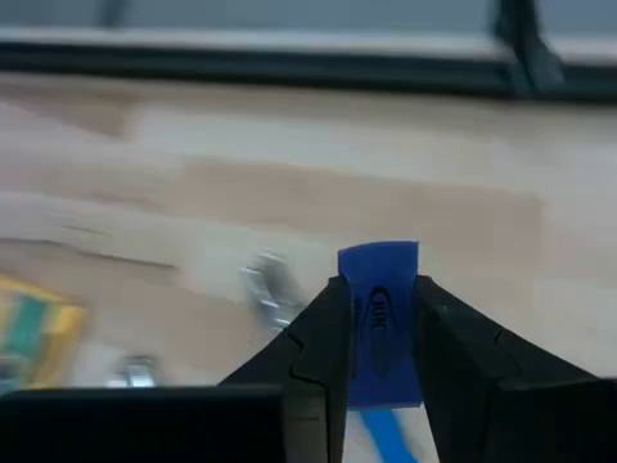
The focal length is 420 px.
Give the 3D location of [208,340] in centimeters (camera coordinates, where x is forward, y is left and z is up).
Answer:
(25.9, 5.9, -6.6)

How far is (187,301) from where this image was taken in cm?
27.1

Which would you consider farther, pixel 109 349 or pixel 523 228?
pixel 109 349

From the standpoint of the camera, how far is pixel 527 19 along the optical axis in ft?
0.669

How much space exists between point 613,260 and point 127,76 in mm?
346

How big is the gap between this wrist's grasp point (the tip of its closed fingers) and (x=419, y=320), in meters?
0.018

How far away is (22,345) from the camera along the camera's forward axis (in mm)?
301

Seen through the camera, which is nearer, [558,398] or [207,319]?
[558,398]

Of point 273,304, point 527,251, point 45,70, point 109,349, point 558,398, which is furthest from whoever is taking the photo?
point 45,70

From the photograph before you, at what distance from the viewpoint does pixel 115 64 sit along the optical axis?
12.93 inches

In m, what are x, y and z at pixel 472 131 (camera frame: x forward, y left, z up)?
(0.236, -0.096, 0.058)

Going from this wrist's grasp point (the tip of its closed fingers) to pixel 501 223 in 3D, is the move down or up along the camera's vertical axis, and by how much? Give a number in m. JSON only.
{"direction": "up", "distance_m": 0.023}

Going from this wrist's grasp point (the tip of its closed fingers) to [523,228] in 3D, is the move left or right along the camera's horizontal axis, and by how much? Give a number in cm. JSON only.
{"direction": "right", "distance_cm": 9.5}

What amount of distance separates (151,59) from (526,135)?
26.6 cm

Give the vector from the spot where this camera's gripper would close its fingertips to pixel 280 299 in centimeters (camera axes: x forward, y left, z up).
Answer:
(14.1, 3.6, -2.1)

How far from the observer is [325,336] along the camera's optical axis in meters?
0.073

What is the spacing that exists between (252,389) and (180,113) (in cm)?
30.7

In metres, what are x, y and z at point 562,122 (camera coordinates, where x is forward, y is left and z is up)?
(0.220, -0.142, 0.061)

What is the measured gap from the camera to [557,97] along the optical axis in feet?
0.708

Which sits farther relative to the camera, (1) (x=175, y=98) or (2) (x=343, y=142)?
(1) (x=175, y=98)

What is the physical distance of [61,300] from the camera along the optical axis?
0.304 metres

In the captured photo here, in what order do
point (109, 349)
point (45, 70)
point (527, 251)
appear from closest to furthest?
point (527, 251), point (109, 349), point (45, 70)

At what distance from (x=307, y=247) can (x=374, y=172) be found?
60 millimetres

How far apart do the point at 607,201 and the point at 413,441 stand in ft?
0.523

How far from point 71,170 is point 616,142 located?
366 millimetres

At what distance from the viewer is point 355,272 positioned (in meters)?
0.104

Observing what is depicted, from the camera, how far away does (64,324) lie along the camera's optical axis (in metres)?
0.294
